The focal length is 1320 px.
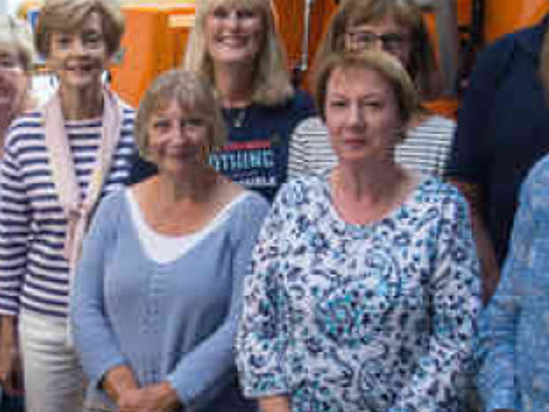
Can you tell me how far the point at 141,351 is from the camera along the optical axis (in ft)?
9.58

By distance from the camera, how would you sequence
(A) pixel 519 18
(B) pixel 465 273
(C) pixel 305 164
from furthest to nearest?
1. (A) pixel 519 18
2. (C) pixel 305 164
3. (B) pixel 465 273

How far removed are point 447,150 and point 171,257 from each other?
652 mm

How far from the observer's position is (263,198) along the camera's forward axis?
2966 mm

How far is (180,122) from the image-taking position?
2.86m

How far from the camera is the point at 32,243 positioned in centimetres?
337

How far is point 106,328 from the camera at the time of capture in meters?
2.97

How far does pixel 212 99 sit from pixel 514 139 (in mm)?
652

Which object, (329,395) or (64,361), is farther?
(64,361)

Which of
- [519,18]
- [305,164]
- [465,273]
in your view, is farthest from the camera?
[519,18]

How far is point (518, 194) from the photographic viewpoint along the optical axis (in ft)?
9.14

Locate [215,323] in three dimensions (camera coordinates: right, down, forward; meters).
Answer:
(-0.13, 0.26, 2.88)

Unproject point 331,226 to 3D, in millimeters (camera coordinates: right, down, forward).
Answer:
(110, 40, 2586)

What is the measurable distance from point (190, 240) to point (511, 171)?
694 millimetres

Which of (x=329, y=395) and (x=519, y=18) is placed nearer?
(x=329, y=395)

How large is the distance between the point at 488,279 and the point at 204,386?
0.66 meters

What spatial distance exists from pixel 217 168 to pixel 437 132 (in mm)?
529

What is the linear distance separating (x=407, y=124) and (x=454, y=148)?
268 millimetres

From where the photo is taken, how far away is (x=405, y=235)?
99.4 inches

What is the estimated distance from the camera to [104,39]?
133 inches

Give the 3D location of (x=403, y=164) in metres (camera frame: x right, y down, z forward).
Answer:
(0.27, -0.09, 2.87)

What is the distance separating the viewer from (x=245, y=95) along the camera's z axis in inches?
127

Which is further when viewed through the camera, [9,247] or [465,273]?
[9,247]
